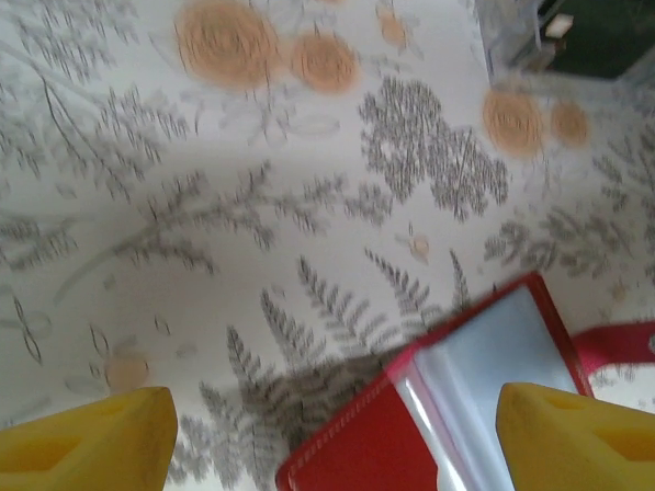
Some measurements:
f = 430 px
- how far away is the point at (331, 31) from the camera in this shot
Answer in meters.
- 0.189 meters, roughly.
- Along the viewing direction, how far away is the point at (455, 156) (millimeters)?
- It's roughly 204 millimeters from the lens.
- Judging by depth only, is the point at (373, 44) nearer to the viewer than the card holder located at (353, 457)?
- Nope
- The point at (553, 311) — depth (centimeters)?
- It's about 20.6 centimeters away.
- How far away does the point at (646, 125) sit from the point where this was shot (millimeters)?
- 263 millimeters.
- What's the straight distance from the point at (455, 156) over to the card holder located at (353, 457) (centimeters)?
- About 14.0 centimeters apart.
